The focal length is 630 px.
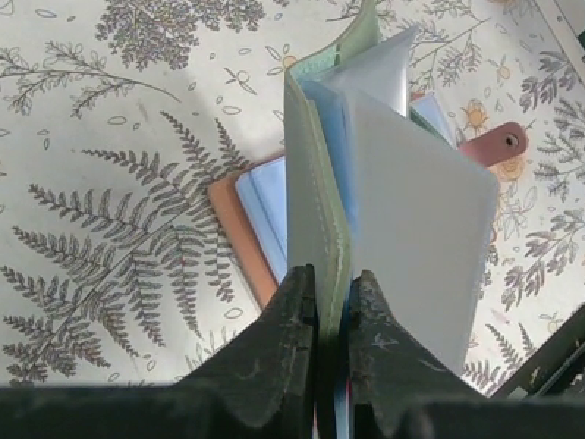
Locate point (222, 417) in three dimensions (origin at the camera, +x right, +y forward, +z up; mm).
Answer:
(-4, 40, -12)

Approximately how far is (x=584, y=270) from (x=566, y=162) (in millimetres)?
79

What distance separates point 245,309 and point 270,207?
5.2 cm

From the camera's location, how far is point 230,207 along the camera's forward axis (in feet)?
1.054

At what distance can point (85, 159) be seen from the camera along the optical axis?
11.77 inches

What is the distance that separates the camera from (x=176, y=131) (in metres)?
0.320

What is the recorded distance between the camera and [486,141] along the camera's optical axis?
386 millimetres

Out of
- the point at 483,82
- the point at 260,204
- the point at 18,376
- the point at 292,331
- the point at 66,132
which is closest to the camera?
the point at 292,331

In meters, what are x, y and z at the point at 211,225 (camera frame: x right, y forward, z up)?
(-0.039, 0.320, -0.003)

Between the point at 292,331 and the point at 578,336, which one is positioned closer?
the point at 292,331

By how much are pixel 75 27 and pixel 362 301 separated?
247 mm

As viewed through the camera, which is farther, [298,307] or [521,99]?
[521,99]

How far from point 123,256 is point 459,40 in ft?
0.870

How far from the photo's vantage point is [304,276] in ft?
0.440

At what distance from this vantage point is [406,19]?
401mm

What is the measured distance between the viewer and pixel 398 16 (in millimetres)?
398

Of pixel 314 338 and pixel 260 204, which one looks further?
pixel 260 204

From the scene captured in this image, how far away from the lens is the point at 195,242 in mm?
314

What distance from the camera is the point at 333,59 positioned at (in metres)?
0.184

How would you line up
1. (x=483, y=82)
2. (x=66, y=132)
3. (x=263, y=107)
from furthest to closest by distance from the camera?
(x=483, y=82)
(x=263, y=107)
(x=66, y=132)

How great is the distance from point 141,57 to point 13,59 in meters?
0.058

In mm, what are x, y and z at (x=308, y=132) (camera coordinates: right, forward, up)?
(4, 142, 19)

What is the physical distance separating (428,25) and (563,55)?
0.130 meters
